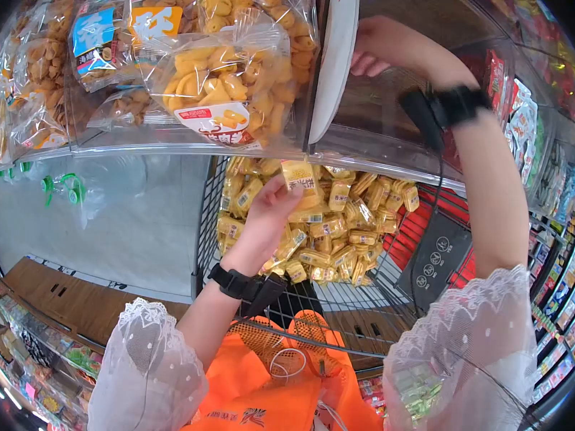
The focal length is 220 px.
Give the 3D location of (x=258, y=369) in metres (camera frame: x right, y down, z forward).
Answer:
(-0.047, 0.262, 0.308)

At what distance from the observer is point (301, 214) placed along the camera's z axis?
18.68 inches

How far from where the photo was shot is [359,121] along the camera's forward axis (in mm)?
375

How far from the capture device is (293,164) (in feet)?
0.916

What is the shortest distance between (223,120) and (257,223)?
0.162 m

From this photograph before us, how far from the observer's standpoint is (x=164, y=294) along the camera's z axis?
4.275ft

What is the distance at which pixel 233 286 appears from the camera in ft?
0.881

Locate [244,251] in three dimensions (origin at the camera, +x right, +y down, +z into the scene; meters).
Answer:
(-0.056, 0.046, 0.279)

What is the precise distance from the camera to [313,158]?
0.725ft

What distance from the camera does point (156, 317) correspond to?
7.67 inches

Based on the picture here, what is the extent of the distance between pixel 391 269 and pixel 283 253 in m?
0.383

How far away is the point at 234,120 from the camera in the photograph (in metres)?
0.139

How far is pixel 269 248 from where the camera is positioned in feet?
0.962

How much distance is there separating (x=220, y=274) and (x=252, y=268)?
0.044 meters

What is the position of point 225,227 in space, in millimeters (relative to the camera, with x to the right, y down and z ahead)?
(-140, 28, 485)
